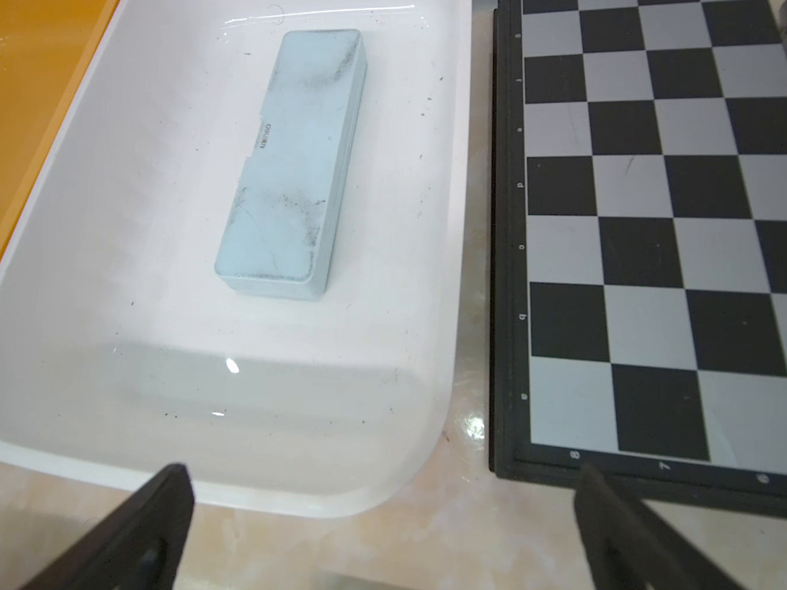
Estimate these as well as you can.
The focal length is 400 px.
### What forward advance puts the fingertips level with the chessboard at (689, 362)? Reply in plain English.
The chessboard at (689, 362) is 82 millimetres ahead.

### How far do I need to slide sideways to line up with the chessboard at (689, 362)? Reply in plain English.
137 millimetres right, more or less.

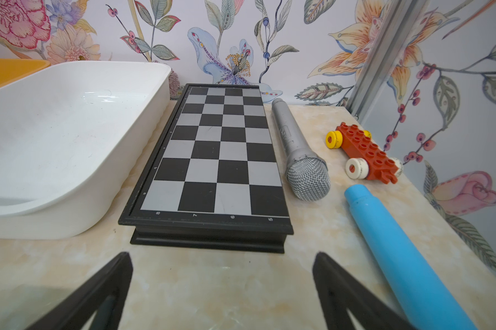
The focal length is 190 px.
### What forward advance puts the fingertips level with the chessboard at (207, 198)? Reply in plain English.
The chessboard at (207, 198) is 93 millimetres ahead.

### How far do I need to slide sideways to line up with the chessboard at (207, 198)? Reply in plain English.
18 millimetres left, more or less.

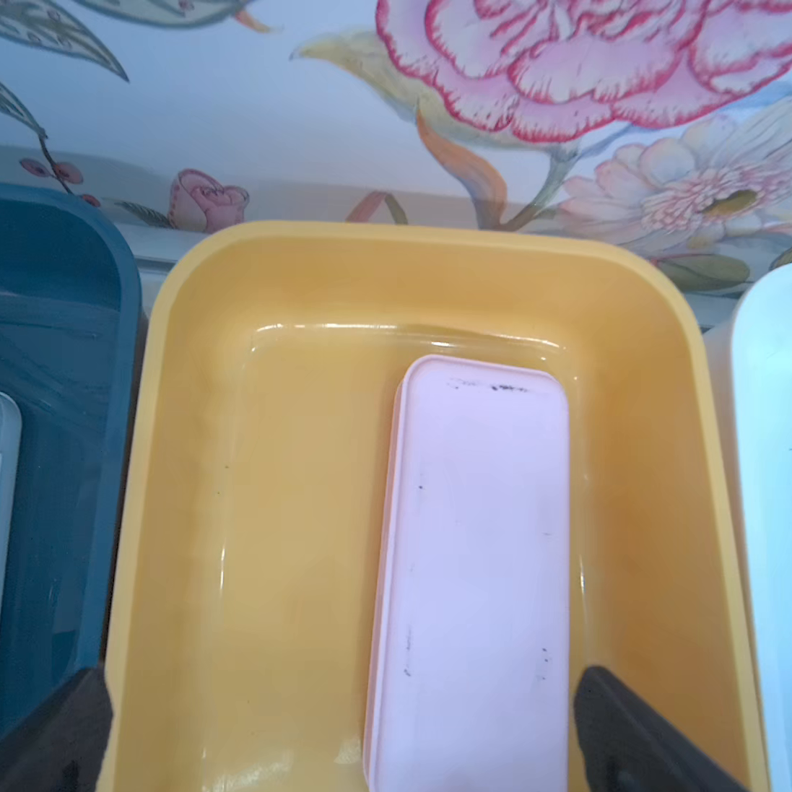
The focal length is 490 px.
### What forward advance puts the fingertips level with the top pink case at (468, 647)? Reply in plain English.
The top pink case at (468, 647) is 92 millimetres ahead.

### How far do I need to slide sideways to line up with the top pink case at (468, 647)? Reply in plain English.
57 millimetres right, more or less.

